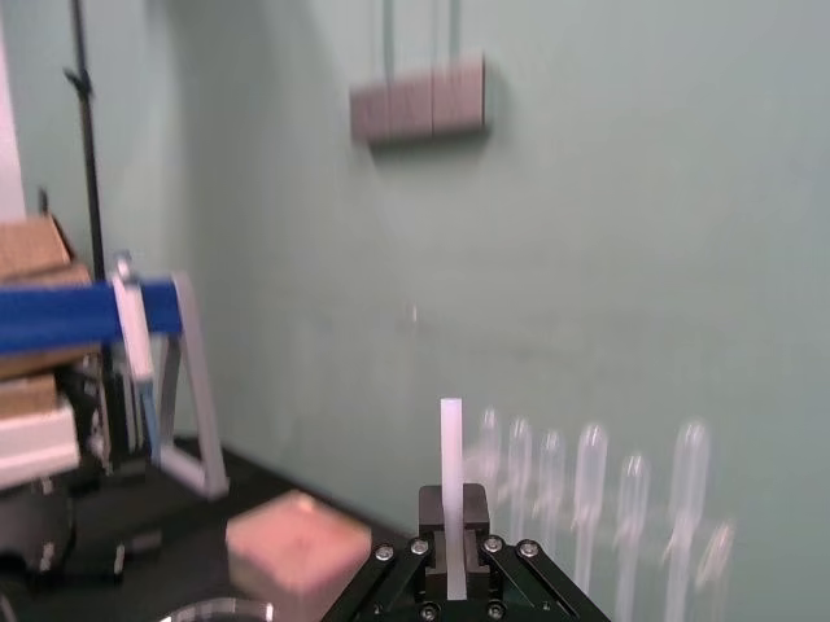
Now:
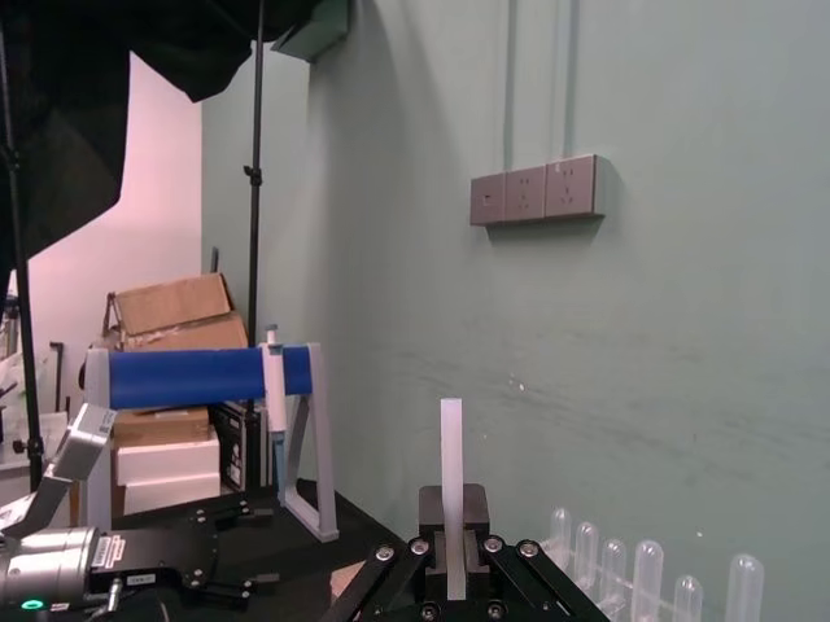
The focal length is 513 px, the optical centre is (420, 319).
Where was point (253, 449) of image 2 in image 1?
[116, 412]
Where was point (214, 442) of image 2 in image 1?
[66, 412]
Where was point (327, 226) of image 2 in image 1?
[183, 153]
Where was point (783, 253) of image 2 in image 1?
[667, 158]
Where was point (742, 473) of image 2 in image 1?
[630, 375]
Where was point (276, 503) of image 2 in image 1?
[150, 463]
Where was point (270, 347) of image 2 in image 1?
[124, 282]
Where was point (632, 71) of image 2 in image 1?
out of view
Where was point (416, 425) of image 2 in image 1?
[304, 366]
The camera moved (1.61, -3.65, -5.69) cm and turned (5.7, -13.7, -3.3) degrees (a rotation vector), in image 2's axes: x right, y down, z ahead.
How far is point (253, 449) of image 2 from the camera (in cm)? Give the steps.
Same point in image 1: (116, 412)
Lens distortion: small
Corrected for the turn = (116, 412) rotated by (-5.7, 13.7, 3.3) degrees = (254, 440)
Parallax in y = 440 - 449 = -9 px, too small to triangulate
Depth ≈ 157.4 cm
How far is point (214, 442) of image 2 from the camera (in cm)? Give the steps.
Same point in image 1: (66, 412)
Lens distortion: small
Corrected for the turn = (66, 412) rotated by (-5.7, 13.7, 3.3) degrees = (214, 436)
Parallax in y = 436 - 442 = -6 px, too small to triangulate
Depth ≈ 169.4 cm
